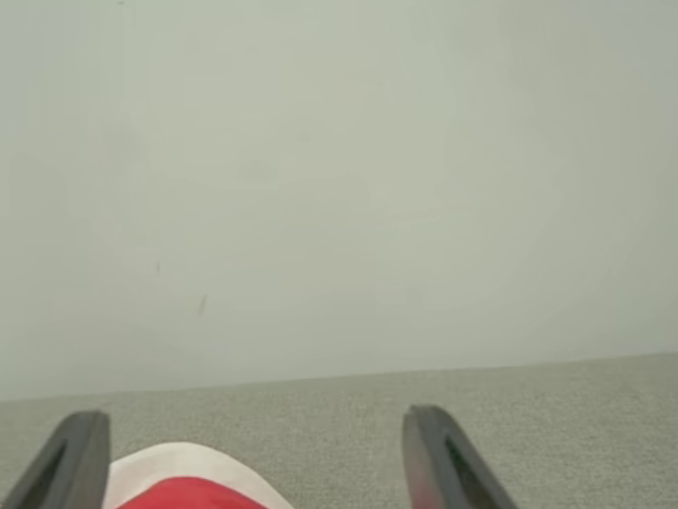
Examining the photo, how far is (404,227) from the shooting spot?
0.622m

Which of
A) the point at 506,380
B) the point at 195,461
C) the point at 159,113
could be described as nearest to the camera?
the point at 195,461

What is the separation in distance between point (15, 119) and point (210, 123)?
159mm

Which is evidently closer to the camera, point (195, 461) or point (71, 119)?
point (195, 461)

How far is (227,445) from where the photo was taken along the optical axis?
0.385 m

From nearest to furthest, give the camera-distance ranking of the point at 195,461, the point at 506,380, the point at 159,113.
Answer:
the point at 195,461
the point at 506,380
the point at 159,113

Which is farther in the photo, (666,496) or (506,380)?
(506,380)

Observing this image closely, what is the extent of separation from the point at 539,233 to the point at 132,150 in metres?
0.335

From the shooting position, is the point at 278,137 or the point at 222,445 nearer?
the point at 222,445

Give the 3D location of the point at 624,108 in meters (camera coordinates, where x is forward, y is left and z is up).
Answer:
(0.598, -0.212, 0.106)

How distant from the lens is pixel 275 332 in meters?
0.645

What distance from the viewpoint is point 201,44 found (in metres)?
0.591

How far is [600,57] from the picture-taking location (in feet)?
1.940

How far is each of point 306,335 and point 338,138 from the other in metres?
0.165

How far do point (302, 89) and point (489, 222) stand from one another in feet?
0.596

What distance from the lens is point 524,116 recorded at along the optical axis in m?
0.601

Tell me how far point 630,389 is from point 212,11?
0.399 metres

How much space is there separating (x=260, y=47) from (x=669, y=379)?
37.3 cm

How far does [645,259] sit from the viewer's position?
2.050 ft

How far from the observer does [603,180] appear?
61.1 centimetres

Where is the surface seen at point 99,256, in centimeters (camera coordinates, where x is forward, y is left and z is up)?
(63.0, 20.7, 0.0)

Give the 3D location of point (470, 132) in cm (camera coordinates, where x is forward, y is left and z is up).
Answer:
(60.4, -9.9, 9.1)

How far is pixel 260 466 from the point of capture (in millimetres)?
362
